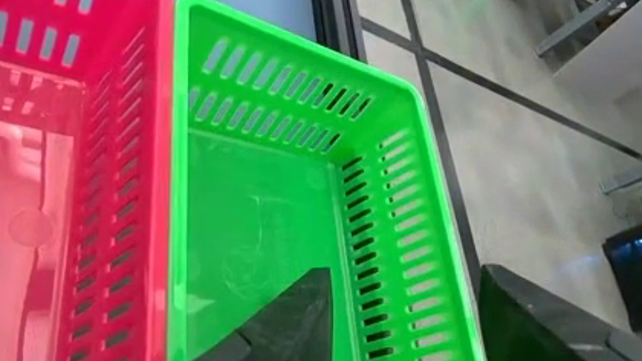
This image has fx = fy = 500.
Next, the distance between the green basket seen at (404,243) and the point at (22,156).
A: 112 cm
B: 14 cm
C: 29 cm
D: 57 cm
B: 14 cm
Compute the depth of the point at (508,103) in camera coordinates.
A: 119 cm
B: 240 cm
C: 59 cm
B: 240 cm
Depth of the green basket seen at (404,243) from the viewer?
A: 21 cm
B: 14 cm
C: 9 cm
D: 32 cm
A: 21 cm
